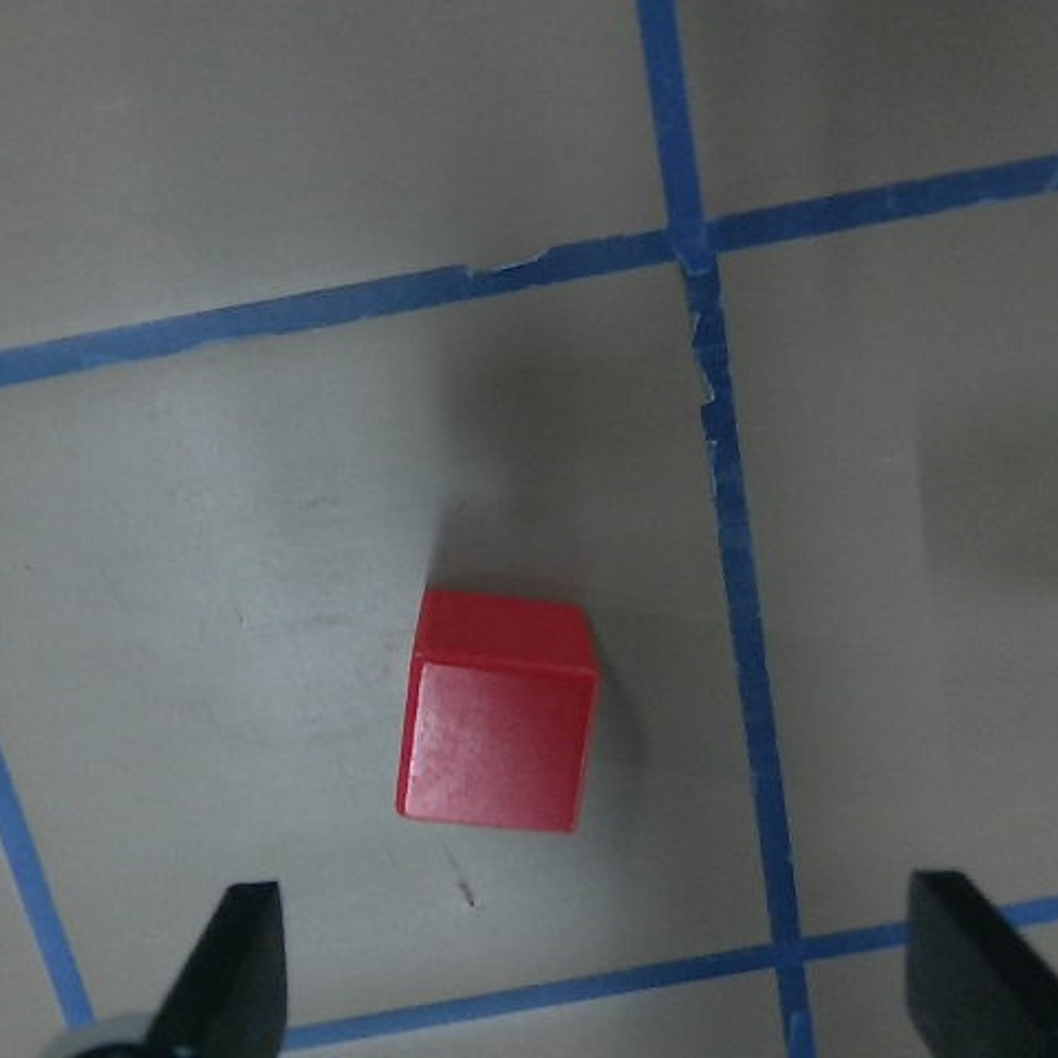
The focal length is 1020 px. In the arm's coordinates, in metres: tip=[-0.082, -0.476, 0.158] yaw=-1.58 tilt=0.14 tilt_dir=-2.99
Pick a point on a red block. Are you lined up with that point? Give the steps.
Red block: at (505, 673)
Spot straight below the gripper: (546, 634)
Offset right in the picture: about -0.012 m
Offset up in the picture: about -0.004 m
Picture right, in the arm's axes = (cos(yaw), sin(yaw)) = (cos(-1.58), sin(-1.58)) = (-0.009, -1.000)
Picture up, in the arm's axes = (-sin(yaw), cos(yaw)) = (1.000, -0.009)
Move = offset right * picture right + offset up * picture up = -0.012 * (-0.009, -1.000) + (-0.004) * (1.000, -0.009) = (-0.004, 0.012) m
New position = tip + move = (-0.082, -0.476) + (-0.004, 0.012) = (-0.086, -0.464) m
Distance to move = sqrt((-0.004)^2 + 0.012^2) = 0.013 m
Lined up (within 0.02 m)? 0.013 < 0.02, so yes
